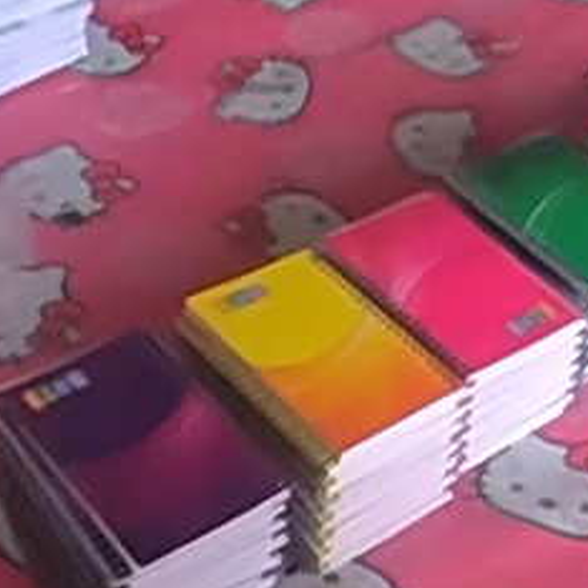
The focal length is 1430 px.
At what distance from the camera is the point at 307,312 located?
0.744m

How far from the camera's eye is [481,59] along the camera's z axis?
3.566 ft

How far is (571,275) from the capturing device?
31.00 inches

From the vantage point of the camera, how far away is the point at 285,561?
71.7 cm

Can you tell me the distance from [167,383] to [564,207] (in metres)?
0.260

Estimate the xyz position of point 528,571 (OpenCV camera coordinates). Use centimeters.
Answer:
(12.0, 14.2, 72.2)

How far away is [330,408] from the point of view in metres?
0.696

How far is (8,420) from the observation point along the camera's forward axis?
69.3cm

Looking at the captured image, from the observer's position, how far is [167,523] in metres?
0.639

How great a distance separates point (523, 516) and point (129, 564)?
23.0 centimetres

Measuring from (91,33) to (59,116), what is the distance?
0.106 meters

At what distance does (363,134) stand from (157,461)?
410 millimetres

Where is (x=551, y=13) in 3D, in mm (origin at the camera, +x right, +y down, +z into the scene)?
(210, -229, 1156)

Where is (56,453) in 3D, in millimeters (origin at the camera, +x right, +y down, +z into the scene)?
(-109, 74, 677)

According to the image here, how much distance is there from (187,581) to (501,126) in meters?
0.472

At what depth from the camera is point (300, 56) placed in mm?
1086

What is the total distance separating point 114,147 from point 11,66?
10.3 cm

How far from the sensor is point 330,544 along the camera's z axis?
710 mm
